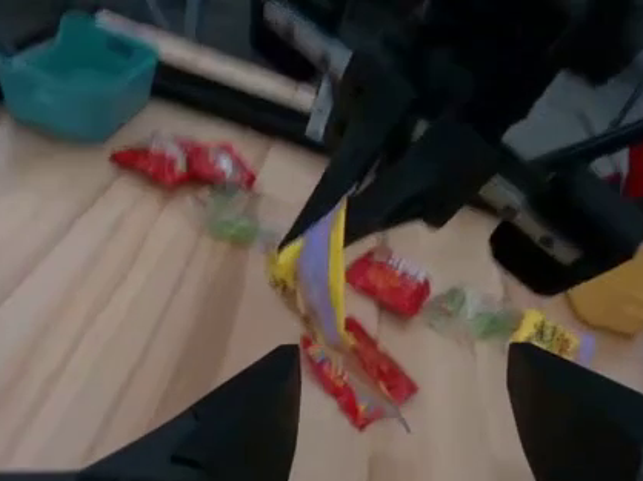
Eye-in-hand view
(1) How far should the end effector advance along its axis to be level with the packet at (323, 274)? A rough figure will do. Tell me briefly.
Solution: About 5 cm, forward only.
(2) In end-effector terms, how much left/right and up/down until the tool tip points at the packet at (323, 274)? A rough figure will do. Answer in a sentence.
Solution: The offset is 2 cm left and 1 cm up.
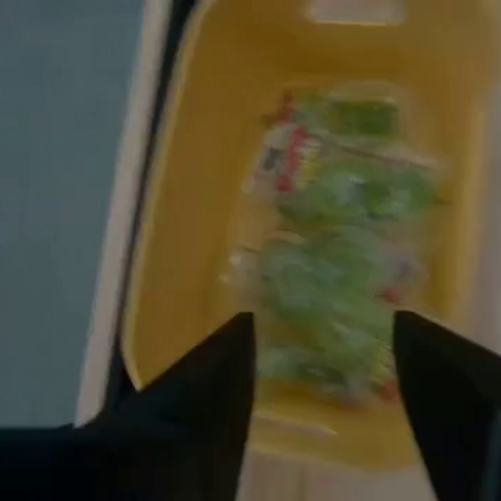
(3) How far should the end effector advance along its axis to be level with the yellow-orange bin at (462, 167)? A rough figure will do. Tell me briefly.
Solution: About 6 cm, forward only.
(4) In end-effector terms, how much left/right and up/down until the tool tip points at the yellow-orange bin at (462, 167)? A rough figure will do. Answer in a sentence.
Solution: The offset is 5 cm right and 3 cm up.
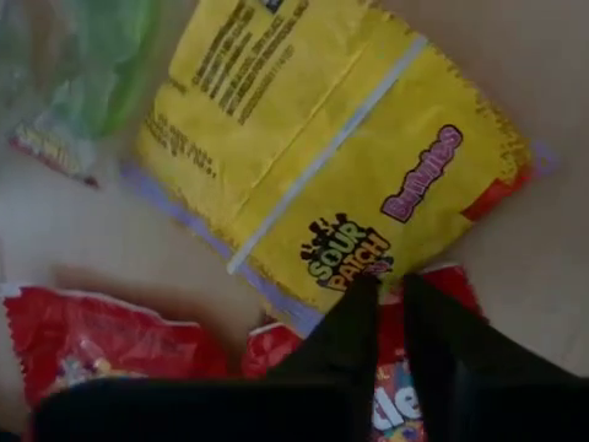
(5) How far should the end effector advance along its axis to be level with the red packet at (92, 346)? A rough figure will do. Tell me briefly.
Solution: About 1 cm, forward only.
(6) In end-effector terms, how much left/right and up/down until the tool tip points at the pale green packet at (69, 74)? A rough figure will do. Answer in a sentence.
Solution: The offset is 8 cm left and 6 cm up.
